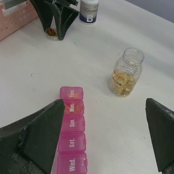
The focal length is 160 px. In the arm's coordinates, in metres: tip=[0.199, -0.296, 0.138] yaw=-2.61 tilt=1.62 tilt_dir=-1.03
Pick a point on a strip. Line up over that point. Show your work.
Strip: at (71, 125)
Spot straight below the gripper: (89, 149)
Gap right in the picture ≈ -0.030 m
Gap up in the picture ≈ 0.026 m
Picture right, in the arm's axes = (cos(yaw), sin(yaw)) = (cos(-2.61), sin(-2.61)) = (-0.862, -0.507)
Picture up, in the arm's axes = (-sin(yaw), cos(yaw)) = (0.507, -0.862)
Move = gap right · picture right + gap up · picture up = -0.030 · (-0.862, -0.507) + 0.026 · (0.507, -0.862) = (0.039, -0.007) m
New position = tip + move = (0.199, -0.296) + (0.039, -0.007) = (0.238, -0.303) m
Distance to move = √(0.039² + (-0.007)²) = 0.040 m
Lined up already (within 0.02 m)? 0.040 ≥ 0.02, so no
